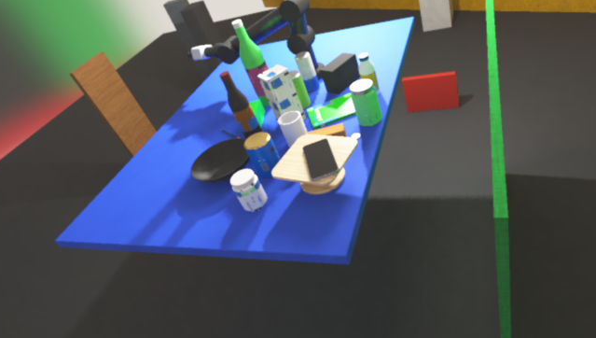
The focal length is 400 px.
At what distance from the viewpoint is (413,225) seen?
78.14 inches

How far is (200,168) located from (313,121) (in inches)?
14.57

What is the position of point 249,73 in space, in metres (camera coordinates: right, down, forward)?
(-0.166, -0.330, 1.387)

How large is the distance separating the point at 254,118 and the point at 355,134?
33.5 cm

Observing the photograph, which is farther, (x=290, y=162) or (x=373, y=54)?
(x=373, y=54)

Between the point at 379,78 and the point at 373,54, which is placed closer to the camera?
the point at 379,78

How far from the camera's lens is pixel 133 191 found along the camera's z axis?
130.0 cm

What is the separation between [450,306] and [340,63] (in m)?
1.07

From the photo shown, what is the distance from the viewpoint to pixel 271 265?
2.10 meters

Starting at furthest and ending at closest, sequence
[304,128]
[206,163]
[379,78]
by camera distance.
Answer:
[379,78]
[206,163]
[304,128]

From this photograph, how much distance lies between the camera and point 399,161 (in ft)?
7.84

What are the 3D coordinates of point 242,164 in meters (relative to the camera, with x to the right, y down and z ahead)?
(-0.153, -0.013, 1.132)

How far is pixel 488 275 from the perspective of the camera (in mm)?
1649

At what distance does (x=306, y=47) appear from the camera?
1.39 meters

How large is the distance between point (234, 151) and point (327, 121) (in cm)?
30.2

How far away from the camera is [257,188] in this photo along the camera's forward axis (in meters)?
1.00

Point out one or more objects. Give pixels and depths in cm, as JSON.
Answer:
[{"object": "can", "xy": [307, 71], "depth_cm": 137.5}, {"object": "jar", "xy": [366, 103], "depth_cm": 109.1}, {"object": "box", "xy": [340, 73], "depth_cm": 132.4}, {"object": "bottle", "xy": [367, 70], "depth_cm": 120.9}]

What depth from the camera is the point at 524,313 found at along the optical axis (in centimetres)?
148.7
